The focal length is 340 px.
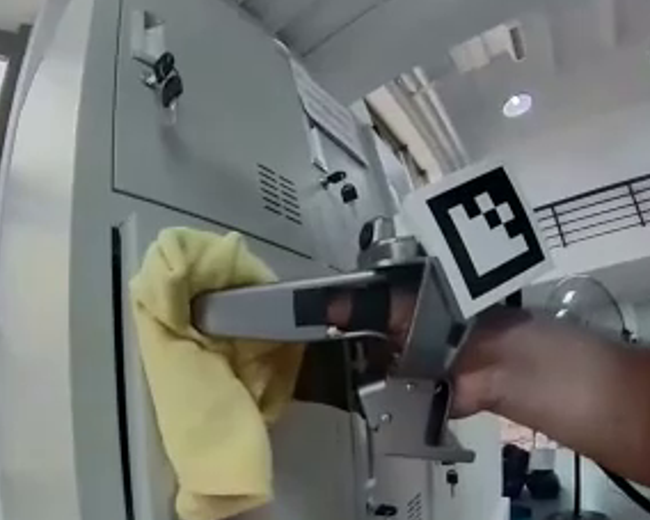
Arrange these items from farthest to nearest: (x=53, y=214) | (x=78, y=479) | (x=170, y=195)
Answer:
1. (x=170, y=195)
2. (x=53, y=214)
3. (x=78, y=479)

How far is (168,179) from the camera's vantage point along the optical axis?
0.908 ft

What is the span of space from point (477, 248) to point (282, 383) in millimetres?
141

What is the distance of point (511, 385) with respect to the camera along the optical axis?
0.194 m

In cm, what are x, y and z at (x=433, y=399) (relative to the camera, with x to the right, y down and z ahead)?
(6.5, 7.5, 19.2)

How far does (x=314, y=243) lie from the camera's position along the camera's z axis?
1.475 feet

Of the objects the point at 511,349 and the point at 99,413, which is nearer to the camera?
the point at 99,413

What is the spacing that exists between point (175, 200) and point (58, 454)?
217 mm

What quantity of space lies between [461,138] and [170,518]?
7.476m

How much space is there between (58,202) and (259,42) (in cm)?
48.5

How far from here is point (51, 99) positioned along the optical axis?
303 millimetres

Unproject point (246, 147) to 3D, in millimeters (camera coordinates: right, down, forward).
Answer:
(-84, -130, 399)

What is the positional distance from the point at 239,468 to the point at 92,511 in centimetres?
9.1

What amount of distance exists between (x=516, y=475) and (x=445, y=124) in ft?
17.389

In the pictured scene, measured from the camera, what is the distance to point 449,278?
171mm

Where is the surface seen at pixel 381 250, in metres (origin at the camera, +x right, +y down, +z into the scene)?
(0.032, -0.006, 0.213)

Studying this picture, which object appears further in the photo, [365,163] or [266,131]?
[365,163]

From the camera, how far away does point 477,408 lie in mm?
200

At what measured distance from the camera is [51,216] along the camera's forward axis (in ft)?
0.708

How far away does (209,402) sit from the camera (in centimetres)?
17.1

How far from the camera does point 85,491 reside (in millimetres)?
127

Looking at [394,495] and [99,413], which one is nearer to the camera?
[99,413]

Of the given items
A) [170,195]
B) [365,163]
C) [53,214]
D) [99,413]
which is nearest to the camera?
[99,413]
